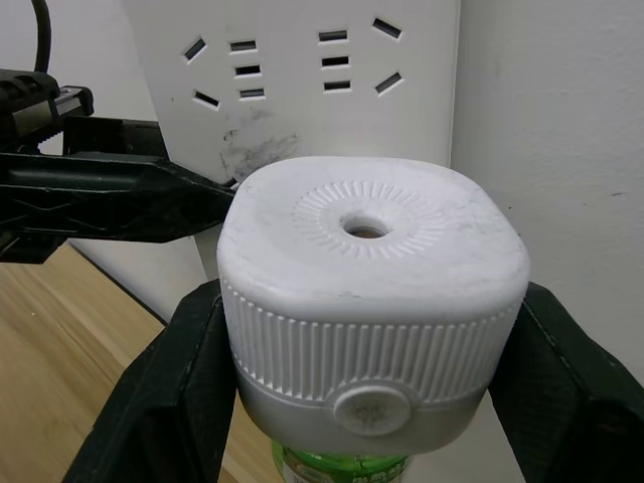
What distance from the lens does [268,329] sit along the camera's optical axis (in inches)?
2.46

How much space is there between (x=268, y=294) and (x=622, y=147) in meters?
0.113

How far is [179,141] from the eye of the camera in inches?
4.47

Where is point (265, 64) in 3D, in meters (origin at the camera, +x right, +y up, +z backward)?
(-0.015, 0.045, -0.101)

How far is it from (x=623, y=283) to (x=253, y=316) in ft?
0.417

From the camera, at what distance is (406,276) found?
0.063 meters

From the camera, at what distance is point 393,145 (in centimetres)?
11.3

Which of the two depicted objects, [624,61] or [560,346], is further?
[624,61]

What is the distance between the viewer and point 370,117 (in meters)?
0.109

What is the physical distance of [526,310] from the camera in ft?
0.243

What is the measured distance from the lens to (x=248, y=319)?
64mm

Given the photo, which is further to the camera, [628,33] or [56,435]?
[56,435]

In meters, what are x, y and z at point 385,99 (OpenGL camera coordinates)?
(0.017, 0.038, -0.106)

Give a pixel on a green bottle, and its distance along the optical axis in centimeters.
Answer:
[343,469], 8.9 centimeters

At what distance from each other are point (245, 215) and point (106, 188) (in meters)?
0.057

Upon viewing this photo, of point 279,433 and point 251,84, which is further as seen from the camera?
point 251,84

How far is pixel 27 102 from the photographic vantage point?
5.06 inches

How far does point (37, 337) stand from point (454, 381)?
0.458 m

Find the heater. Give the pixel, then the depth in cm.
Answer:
[371,301], 5.9 cm
